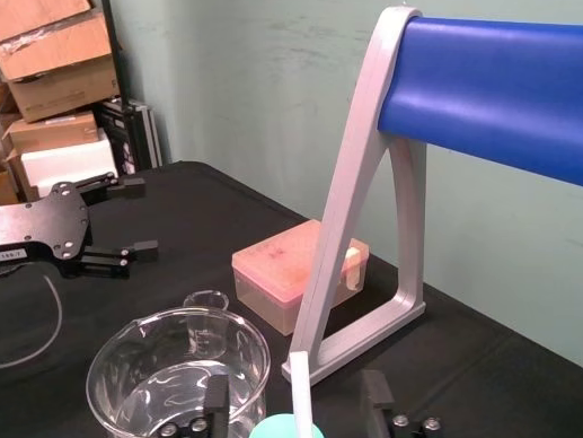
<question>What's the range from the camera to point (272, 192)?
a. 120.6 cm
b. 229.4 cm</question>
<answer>a.</answer>
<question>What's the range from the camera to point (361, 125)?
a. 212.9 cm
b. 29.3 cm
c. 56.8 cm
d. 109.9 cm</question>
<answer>b.</answer>
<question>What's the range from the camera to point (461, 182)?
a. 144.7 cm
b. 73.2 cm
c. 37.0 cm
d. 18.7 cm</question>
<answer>b.</answer>
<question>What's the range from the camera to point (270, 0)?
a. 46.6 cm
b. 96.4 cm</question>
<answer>b.</answer>
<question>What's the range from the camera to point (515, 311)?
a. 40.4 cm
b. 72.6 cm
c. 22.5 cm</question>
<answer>b.</answer>
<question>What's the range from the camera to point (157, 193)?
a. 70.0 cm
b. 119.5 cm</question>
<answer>a.</answer>
